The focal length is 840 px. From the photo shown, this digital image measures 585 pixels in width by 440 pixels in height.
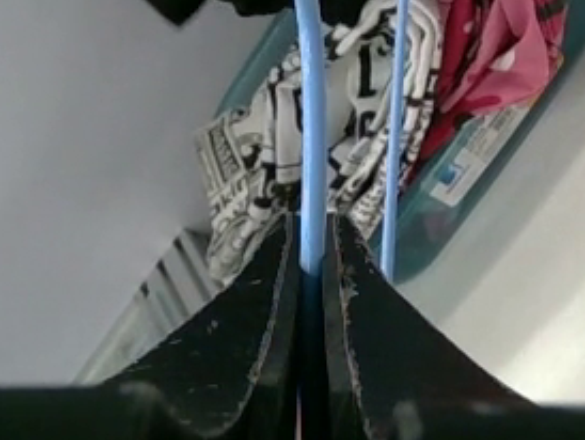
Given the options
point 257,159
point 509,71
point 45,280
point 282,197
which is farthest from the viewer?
point 45,280

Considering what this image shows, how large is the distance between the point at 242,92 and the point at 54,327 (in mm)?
310

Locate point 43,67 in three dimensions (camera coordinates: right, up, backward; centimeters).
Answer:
(-20.3, 12.5, -68.3)

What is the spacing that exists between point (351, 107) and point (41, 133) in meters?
0.331

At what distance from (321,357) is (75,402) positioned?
0.192ft

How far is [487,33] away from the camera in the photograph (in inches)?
17.80

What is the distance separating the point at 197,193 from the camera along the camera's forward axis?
0.812 m

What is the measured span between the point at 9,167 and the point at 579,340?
1.581 feet

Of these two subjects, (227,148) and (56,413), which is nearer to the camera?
(56,413)

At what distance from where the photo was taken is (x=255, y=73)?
2.292 feet

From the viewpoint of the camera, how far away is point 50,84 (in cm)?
69.4

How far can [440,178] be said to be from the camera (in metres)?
0.529

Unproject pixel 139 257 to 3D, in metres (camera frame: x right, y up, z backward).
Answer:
(-0.147, -0.034, -0.827)

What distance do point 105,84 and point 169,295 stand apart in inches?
8.45

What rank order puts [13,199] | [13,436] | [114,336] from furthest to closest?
[114,336] → [13,199] → [13,436]

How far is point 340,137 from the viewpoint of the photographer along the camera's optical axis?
1.658ft

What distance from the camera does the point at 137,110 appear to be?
2.418ft

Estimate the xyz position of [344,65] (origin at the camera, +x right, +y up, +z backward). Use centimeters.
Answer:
(3.1, 9.2, -49.2)

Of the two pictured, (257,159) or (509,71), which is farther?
(257,159)

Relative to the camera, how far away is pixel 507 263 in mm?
549

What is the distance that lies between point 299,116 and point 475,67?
0.116 meters

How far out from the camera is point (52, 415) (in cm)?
3.5

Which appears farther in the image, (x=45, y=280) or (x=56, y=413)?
(x=45, y=280)
